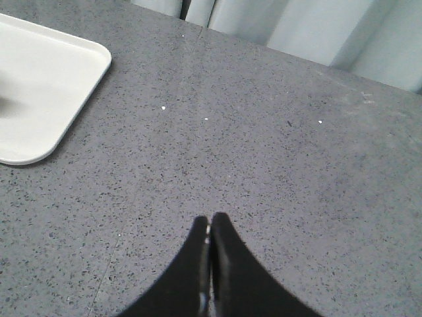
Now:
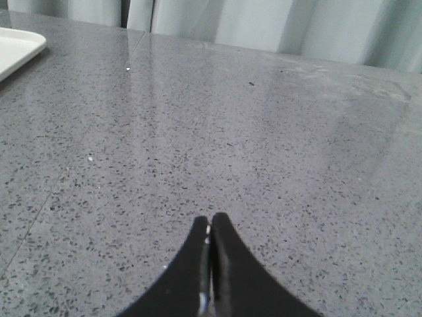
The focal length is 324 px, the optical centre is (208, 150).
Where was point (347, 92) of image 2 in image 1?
[381, 141]
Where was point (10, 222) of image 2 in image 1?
[85, 290]
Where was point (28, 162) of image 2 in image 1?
[96, 226]
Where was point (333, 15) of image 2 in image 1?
[400, 38]
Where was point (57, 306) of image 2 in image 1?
out of view
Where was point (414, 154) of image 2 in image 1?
[410, 242]
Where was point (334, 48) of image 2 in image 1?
[391, 70]
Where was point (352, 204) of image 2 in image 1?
[331, 300]
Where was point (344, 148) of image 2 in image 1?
[348, 229]
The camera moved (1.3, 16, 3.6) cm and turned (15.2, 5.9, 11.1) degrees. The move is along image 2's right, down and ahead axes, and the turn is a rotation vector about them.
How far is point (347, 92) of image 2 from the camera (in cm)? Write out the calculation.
Match in image 1: (381, 141)
Lens distortion: small
Without the rotation = (381, 141) rotated by (-15.2, -5.9, -11.1) degrees = (346, 197)
Parallax in y = 197 - 92 = 105 px
Pixels from centre = 197 - 150 = 47 px
Depth = (focal length · move down - pixels from centre · move ahead) / parallax = (324 · 16 - 47 · 3.6) / 105 = (5184 - 169.2) / 105 = 5014.8 / 105 = 47.8 cm
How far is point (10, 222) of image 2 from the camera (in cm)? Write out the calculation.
Match in image 1: (85, 290)
Lens distortion: small
Without the rotation = (85, 290) rotated by (-15.2, -5.9, -11.1) degrees = (64, 451)
Parallax in y = 451 - 222 = 229 px
Pixels from centre = 451 - 150 = 301 px
Depth = (focal length · move down - pixels from centre · move ahead) / parallax = (324 · 16 - 301 · 3.6) / 229 = (5184 - 1083.6) / 229 = 4100.4 / 229 = 17.9 cm
